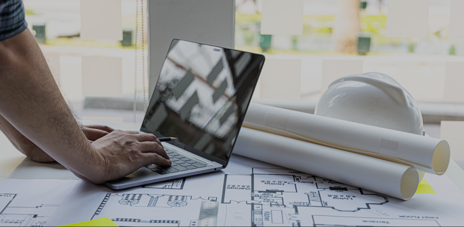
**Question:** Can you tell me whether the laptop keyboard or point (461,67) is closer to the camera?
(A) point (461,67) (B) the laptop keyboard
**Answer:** B

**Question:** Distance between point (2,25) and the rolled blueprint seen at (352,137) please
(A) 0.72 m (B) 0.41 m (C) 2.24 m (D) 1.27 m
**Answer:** A

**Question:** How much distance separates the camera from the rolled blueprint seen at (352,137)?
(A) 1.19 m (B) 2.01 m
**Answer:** A

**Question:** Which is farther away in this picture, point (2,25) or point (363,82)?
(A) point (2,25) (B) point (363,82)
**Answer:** B

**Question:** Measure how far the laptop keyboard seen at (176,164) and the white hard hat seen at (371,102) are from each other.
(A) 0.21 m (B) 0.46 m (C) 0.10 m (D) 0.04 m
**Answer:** B

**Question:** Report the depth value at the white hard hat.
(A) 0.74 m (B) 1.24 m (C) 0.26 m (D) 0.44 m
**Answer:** B

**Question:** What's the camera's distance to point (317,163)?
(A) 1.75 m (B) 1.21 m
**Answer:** B

